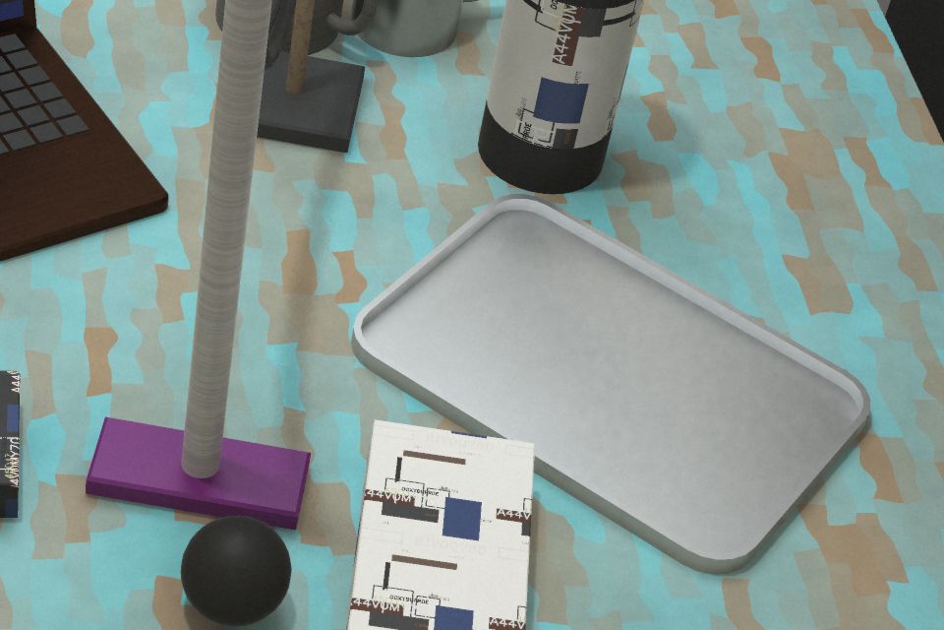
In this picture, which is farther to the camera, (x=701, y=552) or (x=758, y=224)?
(x=758, y=224)

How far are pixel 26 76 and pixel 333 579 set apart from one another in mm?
458

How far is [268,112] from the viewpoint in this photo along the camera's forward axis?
154.5 centimetres

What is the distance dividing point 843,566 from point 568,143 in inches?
13.82

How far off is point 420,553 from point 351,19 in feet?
1.749

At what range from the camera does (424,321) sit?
143.8cm

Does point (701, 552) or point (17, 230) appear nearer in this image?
point (701, 552)

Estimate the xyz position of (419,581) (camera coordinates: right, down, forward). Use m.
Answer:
(-0.028, 0.144, 1.237)

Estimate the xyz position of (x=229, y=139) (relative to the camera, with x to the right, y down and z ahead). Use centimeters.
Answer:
(-12.0, -8.7, 113.0)

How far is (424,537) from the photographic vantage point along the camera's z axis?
4.134 ft

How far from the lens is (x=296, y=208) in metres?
1.502

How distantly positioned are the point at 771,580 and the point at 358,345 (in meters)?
0.288

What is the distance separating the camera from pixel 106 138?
150.5 centimetres

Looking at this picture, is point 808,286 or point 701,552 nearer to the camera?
point 701,552

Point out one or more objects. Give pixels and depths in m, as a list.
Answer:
- ball (236, 571): 1.206 m

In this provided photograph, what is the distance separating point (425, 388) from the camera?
138.1 centimetres

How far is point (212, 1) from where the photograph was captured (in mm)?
1651

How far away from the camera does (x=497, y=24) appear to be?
1683 mm
